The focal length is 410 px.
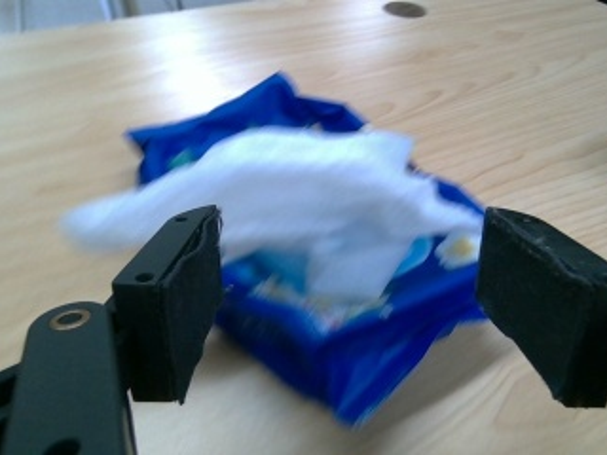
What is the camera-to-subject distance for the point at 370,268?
0.548 feet

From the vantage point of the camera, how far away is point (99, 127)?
0.295m

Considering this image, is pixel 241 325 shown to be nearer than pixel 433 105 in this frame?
Yes

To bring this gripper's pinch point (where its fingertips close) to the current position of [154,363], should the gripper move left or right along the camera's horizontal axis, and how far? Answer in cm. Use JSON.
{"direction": "left", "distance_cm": 3.7}

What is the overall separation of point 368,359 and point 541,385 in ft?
0.297

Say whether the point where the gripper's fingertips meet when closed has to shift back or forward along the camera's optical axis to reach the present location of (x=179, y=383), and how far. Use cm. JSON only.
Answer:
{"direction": "back", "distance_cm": 3.6}

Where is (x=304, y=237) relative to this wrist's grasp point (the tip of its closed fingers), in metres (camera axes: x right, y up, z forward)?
(-0.011, -0.002, 0.059)

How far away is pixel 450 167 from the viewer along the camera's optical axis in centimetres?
27.8

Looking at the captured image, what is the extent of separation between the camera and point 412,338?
15.6 centimetres

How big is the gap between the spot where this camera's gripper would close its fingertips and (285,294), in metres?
0.062

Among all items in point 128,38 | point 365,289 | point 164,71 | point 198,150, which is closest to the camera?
point 365,289

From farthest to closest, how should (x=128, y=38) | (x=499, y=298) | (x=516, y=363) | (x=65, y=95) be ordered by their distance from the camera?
(x=128, y=38) → (x=65, y=95) → (x=516, y=363) → (x=499, y=298)

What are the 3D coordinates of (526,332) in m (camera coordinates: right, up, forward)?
(0.046, -0.022, 0.085)

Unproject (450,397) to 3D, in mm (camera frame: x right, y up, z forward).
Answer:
(63, -73, 175)

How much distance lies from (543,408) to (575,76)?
1.080 feet

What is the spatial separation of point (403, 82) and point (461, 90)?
50 millimetres

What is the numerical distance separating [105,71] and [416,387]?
0.344 m

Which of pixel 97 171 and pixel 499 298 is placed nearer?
pixel 499 298

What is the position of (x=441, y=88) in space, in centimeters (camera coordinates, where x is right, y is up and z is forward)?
(11.7, 11.9, 34.9)

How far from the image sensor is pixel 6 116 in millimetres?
301

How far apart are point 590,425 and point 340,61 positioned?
325 mm

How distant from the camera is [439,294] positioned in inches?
6.10

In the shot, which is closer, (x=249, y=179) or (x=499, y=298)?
(x=499, y=298)

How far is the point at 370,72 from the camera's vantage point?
0.363 m

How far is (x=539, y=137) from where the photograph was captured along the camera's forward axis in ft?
1.001

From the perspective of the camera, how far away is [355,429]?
165 mm
